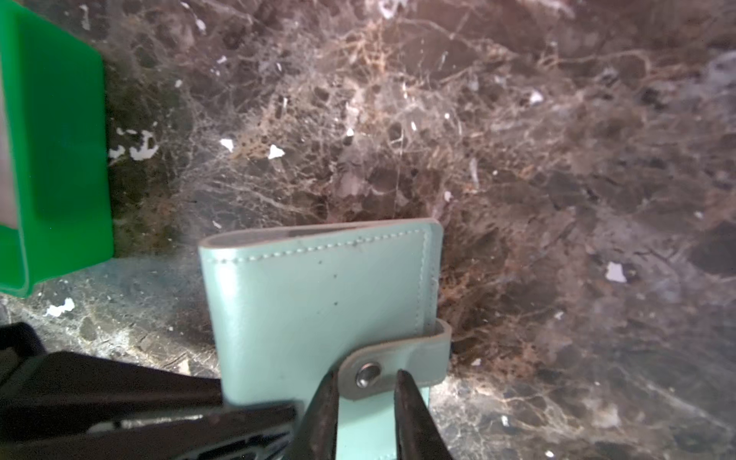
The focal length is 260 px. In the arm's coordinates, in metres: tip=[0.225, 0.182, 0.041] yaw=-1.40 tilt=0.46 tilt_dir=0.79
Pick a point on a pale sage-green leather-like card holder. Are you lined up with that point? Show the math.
Pale sage-green leather-like card holder: at (323, 296)
Going straight down, the gripper lands at: (362, 386)
Error right in the picture ≈ -0.009 m
Error up in the picture ≈ 0.035 m
Picture right, in the arm's axes = (cos(yaw), sin(yaw)) = (cos(-1.40), sin(-1.40)) = (0.170, -0.985)
Picture up, in the arm's axes = (-sin(yaw), cos(yaw)) = (0.985, 0.170)
Move = error right × picture right + error up × picture up = -0.009 × (0.170, -0.985) + 0.035 × (0.985, 0.170) = (0.033, 0.015) m
Target = tip + move = (0.225, 0.182) + (0.033, 0.015) = (0.258, 0.197) m
Distance to move = √(0.033² + 0.015²) = 0.036 m
Lined up (within 0.02 m)? 0.036 ≥ 0.02, so no
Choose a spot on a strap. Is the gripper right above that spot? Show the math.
Strap: at (420, 355)
Going straight down, the gripper lands at: (362, 386)
Error right in the picture ≈ 0.020 m
Error up in the picture ≈ 0.013 m
Picture right, in the arm's axes = (cos(yaw), sin(yaw)) = (cos(-1.40), sin(-1.40)) = (0.170, -0.985)
Picture up, in the arm's axes = (-sin(yaw), cos(yaw)) = (0.985, 0.170)
Move = error right × picture right + error up × picture up = 0.020 × (0.170, -0.985) + 0.013 × (0.985, 0.170) = (0.016, -0.017) m
Target = tip + move = (0.225, 0.182) + (0.016, -0.017) = (0.241, 0.165) m
Distance to move = √(0.016² + (-0.017)²) = 0.023 m
Lined up (within 0.02 m)? 0.023 ≥ 0.02, so no
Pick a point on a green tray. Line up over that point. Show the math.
Green tray: at (75, 202)
Going straight down, the gripper lands at: (362, 386)
Error right in the picture ≈ -0.163 m
Error up in the picture ≈ 0.065 m
Picture right, in the arm's axes = (cos(yaw), sin(yaw)) = (cos(-1.40), sin(-1.40)) = (0.170, -0.985)
Picture up, in the arm's axes = (-sin(yaw), cos(yaw)) = (0.985, 0.170)
Move = error right × picture right + error up × picture up = -0.163 × (0.170, -0.985) + 0.065 × (0.985, 0.170) = (0.036, 0.172) m
Target = tip + move = (0.225, 0.182) + (0.036, 0.172) = (0.261, 0.354) m
Distance to move = √(0.036² + 0.172²) = 0.176 m
Already lined up (within 0.02 m)? 0.176 ≥ 0.02, so no
